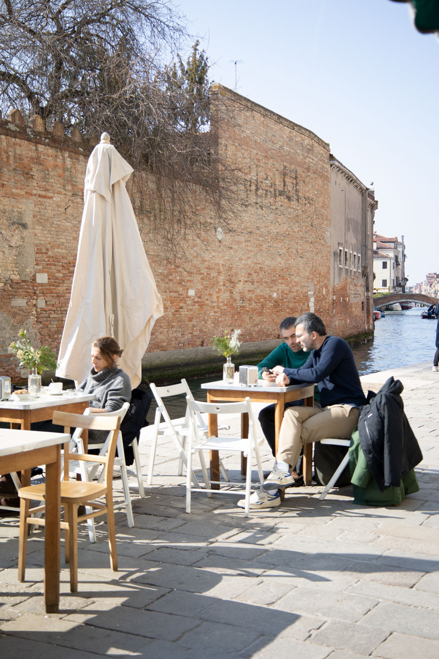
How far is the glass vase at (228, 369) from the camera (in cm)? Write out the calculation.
Endpoints: (229, 356), (228, 383)
Physical span ≈ 23.3 cm
Apparent span = √((229 − 228)² + (383 − 356)²) = 27 px
Focal length ≈ 690 px
Distance = focal length × physical span ÷ apparent span = 690 × 23.3 ÷ 27 = 595.4 cm
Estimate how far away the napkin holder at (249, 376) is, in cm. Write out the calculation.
Endpoints: (248, 365), (248, 385)
Physical span ≈ 16.7 cm
Apparent span = 385 − 365 = 20 px
Distance = focal length × physical span ÷ apparent span = 690 × 16.7 ÷ 20 = 576.1 cm
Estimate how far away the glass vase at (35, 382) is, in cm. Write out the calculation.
Endpoints: (35, 368), (35, 396)
Physical span ≈ 20.8 cm
Apparent span = 396 − 368 = 28 px
Distance = focal length × physical span ÷ apparent span = 690 × 20.8 ÷ 28 = 512.6 cm
